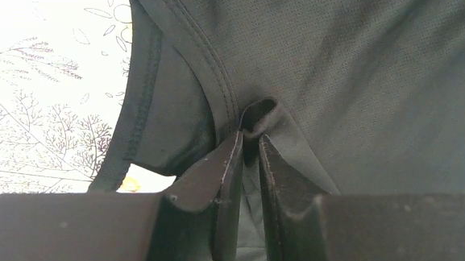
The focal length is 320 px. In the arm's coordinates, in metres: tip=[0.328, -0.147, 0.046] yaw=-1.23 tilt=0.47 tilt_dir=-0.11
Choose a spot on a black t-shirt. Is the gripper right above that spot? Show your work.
Black t-shirt: at (367, 16)
Going straight down, the gripper lands at: (240, 117)
Offset right in the picture ≈ 0.067 m
Offset up in the picture ≈ 0.052 m
Picture right, in the arm's axes = (cos(yaw), sin(yaw)) = (cos(-1.23), sin(-1.23)) = (0.334, -0.942)
Picture up, in the arm's axes = (-sin(yaw), cos(yaw)) = (0.942, 0.334)
Move = offset right × picture right + offset up × picture up = 0.067 × (0.334, -0.942) + 0.052 × (0.942, 0.334) = (0.071, -0.046) m
Goal = tip + move = (0.328, -0.147) + (0.071, -0.046) = (0.399, -0.193) m
Length of the move = √(0.071² + (-0.046)²) = 0.085 m
Lined up (within 0.02 m)? 0.085 ≥ 0.02, so no
